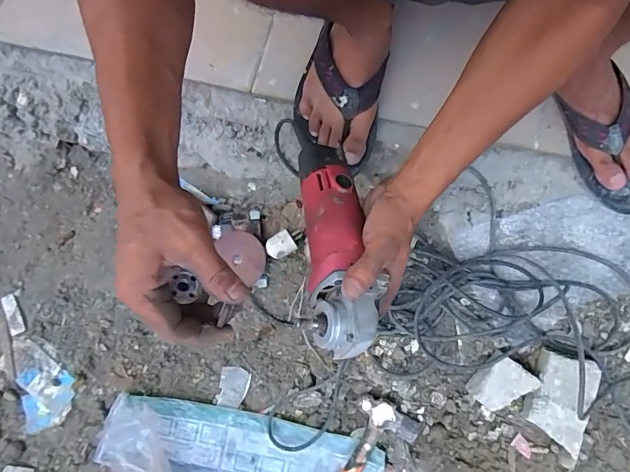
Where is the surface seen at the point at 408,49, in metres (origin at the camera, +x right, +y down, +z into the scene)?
(0.134, -0.265, 0.592)

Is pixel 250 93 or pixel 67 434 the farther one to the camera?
pixel 67 434

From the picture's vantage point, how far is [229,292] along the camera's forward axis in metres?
0.333

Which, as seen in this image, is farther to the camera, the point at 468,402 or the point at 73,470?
the point at 73,470

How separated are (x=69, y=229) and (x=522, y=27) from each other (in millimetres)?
740

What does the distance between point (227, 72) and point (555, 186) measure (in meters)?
0.490

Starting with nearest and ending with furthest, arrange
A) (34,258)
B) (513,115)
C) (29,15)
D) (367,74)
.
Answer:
(513,115) → (367,74) → (29,15) → (34,258)

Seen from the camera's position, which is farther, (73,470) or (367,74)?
(73,470)

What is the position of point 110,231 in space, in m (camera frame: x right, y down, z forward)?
(-0.335, -0.008, 0.758)

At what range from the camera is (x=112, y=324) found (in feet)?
2.445

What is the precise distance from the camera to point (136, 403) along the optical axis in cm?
69.8

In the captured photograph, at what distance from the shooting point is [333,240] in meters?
0.411

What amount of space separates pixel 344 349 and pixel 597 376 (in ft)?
1.399

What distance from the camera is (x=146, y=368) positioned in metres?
0.727

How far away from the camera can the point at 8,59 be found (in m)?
0.687

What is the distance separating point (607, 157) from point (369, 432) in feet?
1.618

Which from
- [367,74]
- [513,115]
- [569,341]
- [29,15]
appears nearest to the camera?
[513,115]

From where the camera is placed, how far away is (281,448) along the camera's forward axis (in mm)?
651

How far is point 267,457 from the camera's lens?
0.670 m

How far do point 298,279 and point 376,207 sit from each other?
315 mm

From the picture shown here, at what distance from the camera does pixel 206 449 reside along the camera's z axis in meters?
0.683

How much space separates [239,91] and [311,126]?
127mm

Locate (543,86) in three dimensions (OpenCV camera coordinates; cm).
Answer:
(20.4, -13.4, 36.0)
